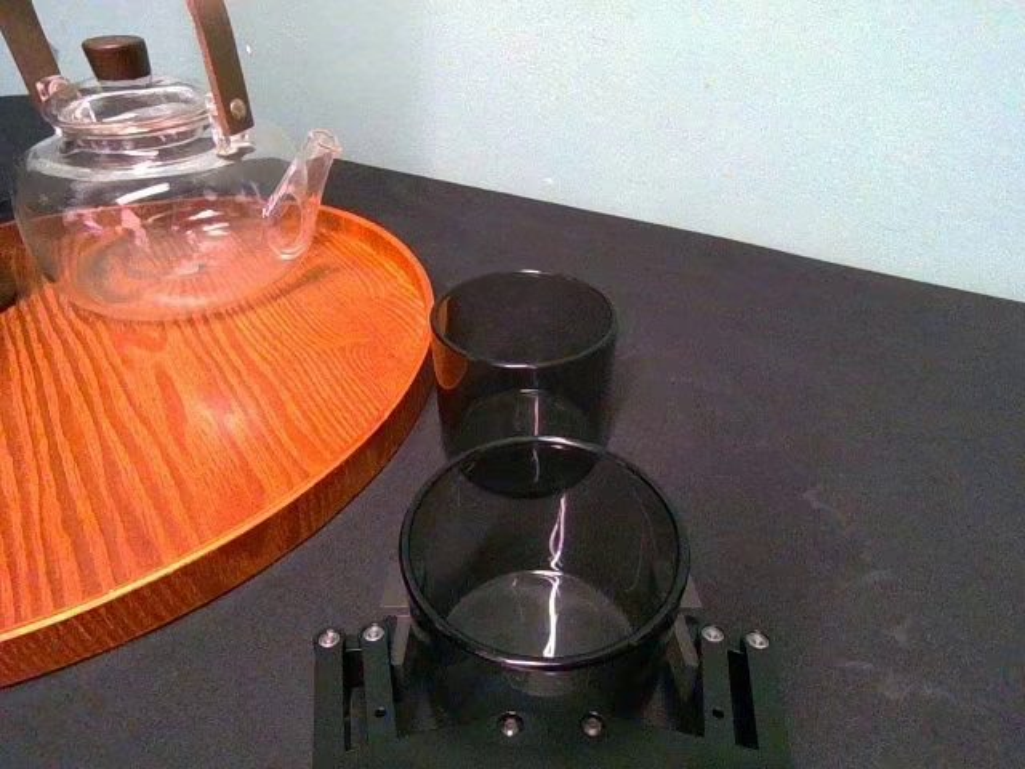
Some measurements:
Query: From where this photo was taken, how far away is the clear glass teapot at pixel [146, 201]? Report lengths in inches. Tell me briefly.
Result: Estimated at 11.3 inches.
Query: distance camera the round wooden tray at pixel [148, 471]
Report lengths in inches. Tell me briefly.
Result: Approximately 9.4 inches.
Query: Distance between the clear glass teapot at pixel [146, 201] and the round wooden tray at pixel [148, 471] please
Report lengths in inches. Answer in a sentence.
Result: It's about 5.1 inches.
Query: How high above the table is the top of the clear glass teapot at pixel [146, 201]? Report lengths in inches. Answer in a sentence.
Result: Its top is 4.6 inches up.
